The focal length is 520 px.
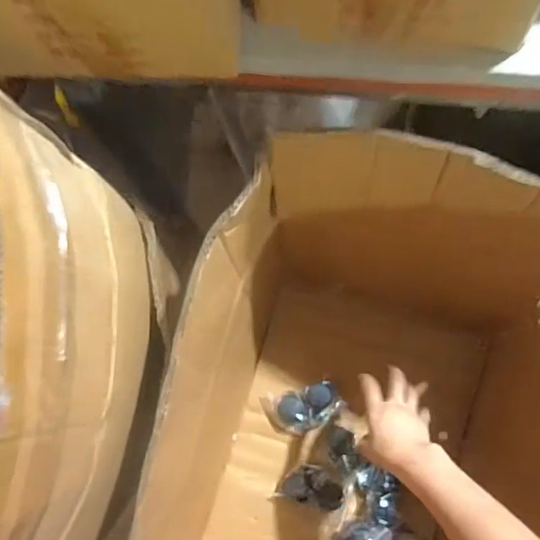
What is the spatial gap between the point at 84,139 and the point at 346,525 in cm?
66.3

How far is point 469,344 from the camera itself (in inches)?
33.08

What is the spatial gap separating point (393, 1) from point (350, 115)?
0.359m

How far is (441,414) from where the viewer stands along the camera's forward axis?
840 millimetres

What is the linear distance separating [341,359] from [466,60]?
56.3cm

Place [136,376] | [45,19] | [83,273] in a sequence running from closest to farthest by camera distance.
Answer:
[83,273] → [45,19] → [136,376]

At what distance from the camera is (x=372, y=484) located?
0.766 m

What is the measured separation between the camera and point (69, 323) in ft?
1.125

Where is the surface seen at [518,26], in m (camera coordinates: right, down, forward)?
(0.212, -0.196, 0.479)

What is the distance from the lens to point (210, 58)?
0.495 meters

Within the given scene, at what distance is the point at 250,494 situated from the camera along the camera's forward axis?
0.804m

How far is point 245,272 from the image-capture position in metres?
0.683

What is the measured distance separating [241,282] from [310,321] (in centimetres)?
30.1

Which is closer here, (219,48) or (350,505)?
(219,48)

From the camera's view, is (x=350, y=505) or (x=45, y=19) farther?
(x=350, y=505)

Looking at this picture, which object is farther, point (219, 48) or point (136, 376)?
point (136, 376)

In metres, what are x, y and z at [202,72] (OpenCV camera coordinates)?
(-0.055, -0.162, 0.505)

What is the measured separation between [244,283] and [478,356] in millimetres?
421

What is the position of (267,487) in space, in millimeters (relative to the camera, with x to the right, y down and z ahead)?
(-3, 361, 808)

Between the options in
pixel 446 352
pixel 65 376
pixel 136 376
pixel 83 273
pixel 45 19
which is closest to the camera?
pixel 65 376

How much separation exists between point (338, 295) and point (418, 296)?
13.9 centimetres

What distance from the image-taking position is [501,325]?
0.808m

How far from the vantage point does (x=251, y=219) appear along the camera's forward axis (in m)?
0.604
